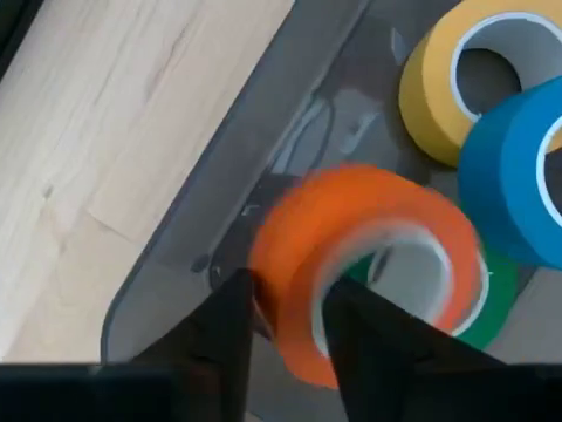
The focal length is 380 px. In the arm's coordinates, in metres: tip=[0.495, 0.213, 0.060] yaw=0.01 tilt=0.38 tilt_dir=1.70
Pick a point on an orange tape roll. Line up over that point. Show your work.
Orange tape roll: at (363, 235)
Where the gripper would land: (284, 281)
Offset right in the image ≈ 0.019 m
Offset up in the image ≈ 0.014 m
Image right, in the arm's axes = (cos(yaw), sin(yaw)) = (cos(0.01), sin(0.01)) = (1.000, 0.010)
Image up, in the arm's axes = (-sin(yaw), cos(yaw)) = (-0.010, 1.000)
Move = offset right × image right + offset up × image up = 0.019 × (1.000, 0.010) + 0.014 × (-0.010, 1.000) = (0.019, 0.014) m
New position = tip + move = (0.495, 0.213) + (0.019, 0.014) = (0.514, 0.227) m
Length of the move = √(0.019² + 0.014²) = 0.024 m
Lined up before the move (within 0.02 m)? 0.024 ≥ 0.02, so no
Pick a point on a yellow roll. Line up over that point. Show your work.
Yellow roll: at (468, 70)
Where the gripper would land: (284, 281)
Offset right in the image ≈ 0.077 m
Offset up in the image ≈ 0.078 m
Image right, in the arm's axes = (cos(yaw), sin(yaw)) = (cos(0.01), sin(0.01)) = (1.000, 0.010)
Image up, in the arm's axes = (-sin(yaw), cos(yaw)) = (-0.010, 1.000)
Move = offset right × image right + offset up × image up = 0.077 × (1.000, 0.010) + 0.078 × (-0.010, 1.000) = (0.076, 0.079) m
New position = tip + move = (0.495, 0.213) + (0.076, 0.079) = (0.571, 0.292) m
Length of the move = √(0.076² + 0.079²) = 0.110 m
Lined up before the move (within 0.02 m)? 0.110 ≥ 0.02, so no
